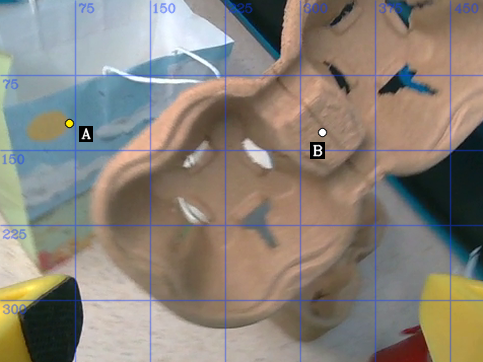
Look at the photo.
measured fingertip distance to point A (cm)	25.6
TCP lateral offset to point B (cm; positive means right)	+3.2
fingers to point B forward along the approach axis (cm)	8.3
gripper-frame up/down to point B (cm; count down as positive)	-0.4
